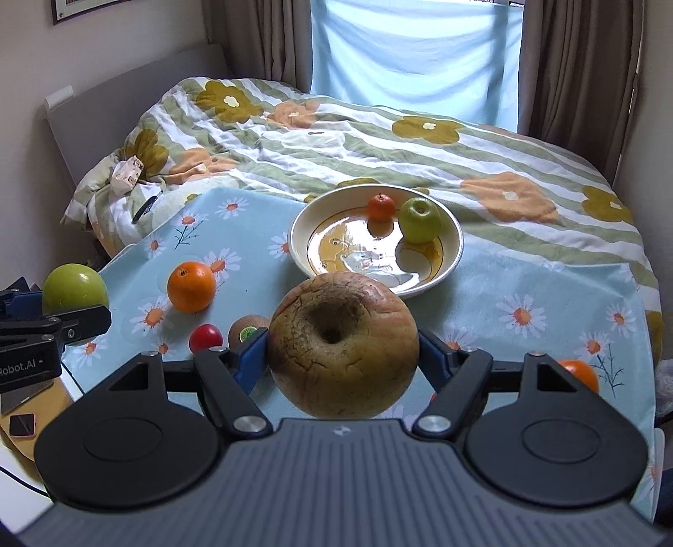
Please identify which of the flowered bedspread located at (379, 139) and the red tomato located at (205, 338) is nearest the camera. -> the red tomato
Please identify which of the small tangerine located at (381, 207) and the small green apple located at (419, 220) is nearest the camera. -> the small green apple
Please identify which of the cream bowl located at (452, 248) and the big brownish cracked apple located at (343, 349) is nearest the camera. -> the big brownish cracked apple
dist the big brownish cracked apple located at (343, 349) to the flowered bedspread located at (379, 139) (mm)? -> around 1022 millimetres
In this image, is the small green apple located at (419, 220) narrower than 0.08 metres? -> yep
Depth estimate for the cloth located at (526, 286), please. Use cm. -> around 31.6 centimetres
